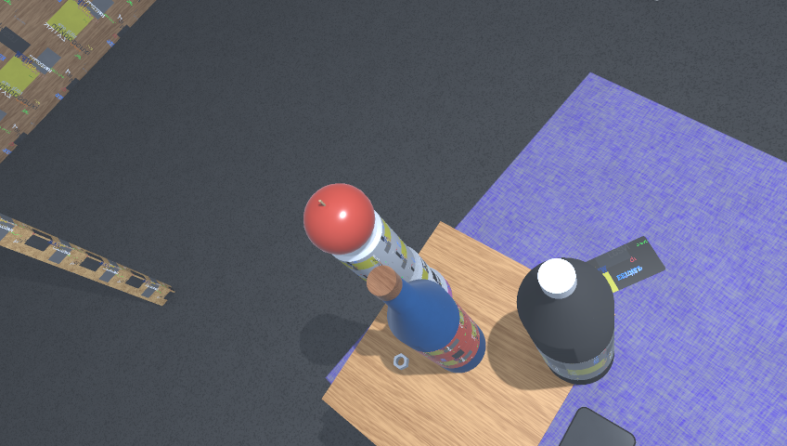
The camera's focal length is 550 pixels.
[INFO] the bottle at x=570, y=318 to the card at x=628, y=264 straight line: 12 inches.
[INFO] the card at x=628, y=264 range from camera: 29 inches.
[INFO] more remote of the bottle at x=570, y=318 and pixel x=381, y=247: Pixel x=381, y=247.
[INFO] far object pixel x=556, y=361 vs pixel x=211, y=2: Pixel x=211, y=2.
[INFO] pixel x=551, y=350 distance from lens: 21 inches.
